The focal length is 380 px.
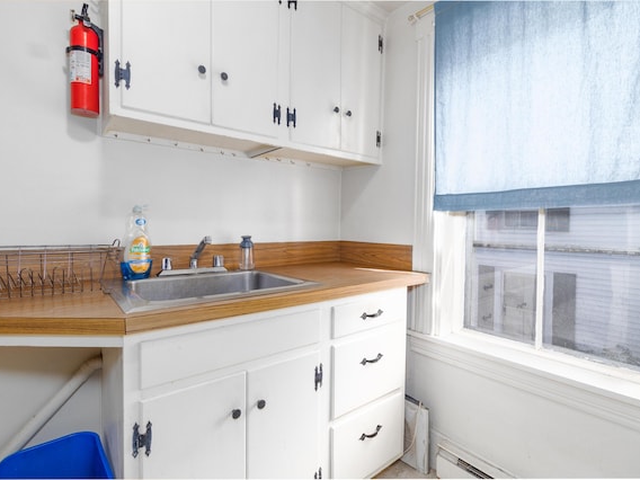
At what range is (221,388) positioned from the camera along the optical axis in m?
1.23

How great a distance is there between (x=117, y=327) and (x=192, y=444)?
455 millimetres

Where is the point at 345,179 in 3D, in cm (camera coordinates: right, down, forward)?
(16, -38, 241)

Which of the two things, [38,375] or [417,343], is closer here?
[38,375]

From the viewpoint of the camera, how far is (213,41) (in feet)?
5.02

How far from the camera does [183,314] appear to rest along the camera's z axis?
1121mm

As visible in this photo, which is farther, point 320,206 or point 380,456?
point 320,206

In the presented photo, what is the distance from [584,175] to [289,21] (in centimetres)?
139

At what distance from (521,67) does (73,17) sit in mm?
1766

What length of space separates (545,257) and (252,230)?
54.4 inches

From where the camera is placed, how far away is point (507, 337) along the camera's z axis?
183 centimetres

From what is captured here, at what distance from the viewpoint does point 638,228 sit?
57.1 inches

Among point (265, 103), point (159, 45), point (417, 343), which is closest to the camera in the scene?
point (159, 45)

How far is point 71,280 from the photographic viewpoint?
56.0 inches

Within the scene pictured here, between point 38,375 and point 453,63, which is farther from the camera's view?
point 453,63

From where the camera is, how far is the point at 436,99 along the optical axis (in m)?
1.92

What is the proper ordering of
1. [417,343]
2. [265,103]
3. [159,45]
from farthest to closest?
[417,343] → [265,103] → [159,45]

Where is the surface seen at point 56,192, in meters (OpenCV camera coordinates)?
(-1.02, -0.19, 1.48)

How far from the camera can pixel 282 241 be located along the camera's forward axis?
2.15 metres

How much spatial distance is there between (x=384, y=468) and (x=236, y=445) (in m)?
0.88

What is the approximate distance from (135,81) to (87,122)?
0.33 m

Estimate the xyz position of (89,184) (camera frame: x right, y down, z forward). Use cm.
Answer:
(-93, -23, 155)

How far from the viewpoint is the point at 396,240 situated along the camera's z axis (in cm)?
213
